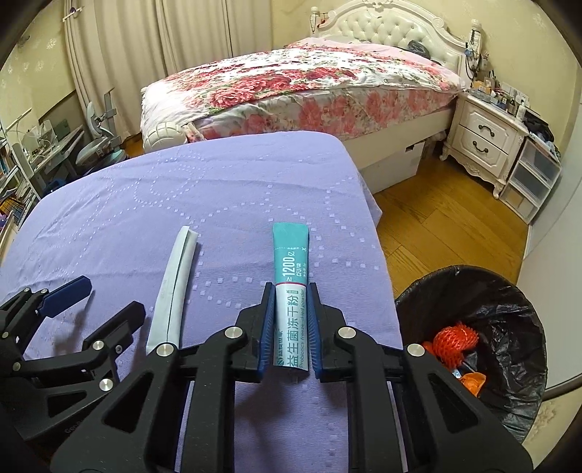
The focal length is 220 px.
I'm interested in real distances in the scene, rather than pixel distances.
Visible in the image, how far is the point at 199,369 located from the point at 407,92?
1.019 m

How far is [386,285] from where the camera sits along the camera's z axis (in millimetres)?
127

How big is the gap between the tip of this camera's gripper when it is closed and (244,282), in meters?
0.032

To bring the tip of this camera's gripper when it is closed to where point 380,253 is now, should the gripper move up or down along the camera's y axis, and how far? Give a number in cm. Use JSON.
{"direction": "up", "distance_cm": 2.4}

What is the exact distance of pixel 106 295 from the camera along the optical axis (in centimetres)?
13.1

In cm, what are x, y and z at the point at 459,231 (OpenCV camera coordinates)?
(86.0, -1.7, 91.4)

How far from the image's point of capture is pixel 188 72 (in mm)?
1093

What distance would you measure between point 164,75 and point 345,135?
7.901 feet

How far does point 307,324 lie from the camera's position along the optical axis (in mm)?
106

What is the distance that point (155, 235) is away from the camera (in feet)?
0.551

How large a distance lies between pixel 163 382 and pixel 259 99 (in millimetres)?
542

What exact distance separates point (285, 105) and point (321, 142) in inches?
12.70

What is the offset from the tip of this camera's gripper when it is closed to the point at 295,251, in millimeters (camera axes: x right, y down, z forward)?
(1, -26, 4)

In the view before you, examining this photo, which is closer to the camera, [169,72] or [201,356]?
[201,356]

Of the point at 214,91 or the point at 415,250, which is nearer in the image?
the point at 214,91

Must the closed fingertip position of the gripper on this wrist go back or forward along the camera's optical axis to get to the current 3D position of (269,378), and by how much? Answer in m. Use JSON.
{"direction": "back", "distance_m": 0.033}

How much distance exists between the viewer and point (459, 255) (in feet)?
2.724

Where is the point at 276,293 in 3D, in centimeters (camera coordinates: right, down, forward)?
(-0.8, 3.1, 11.7)

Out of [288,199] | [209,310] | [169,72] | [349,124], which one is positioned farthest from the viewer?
[169,72]

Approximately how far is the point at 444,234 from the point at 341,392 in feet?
3.592

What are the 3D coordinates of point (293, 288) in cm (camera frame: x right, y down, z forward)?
(0.1, 2.8, 11.7)

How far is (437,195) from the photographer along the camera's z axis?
1.086 metres

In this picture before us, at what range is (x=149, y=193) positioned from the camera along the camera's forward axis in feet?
0.687

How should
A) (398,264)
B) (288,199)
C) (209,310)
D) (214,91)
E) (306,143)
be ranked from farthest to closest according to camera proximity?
(398,264) > (214,91) > (306,143) > (288,199) > (209,310)

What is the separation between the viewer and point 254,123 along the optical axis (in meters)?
0.468

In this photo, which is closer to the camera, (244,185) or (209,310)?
(209,310)

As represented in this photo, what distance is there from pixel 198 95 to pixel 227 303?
50.6 cm
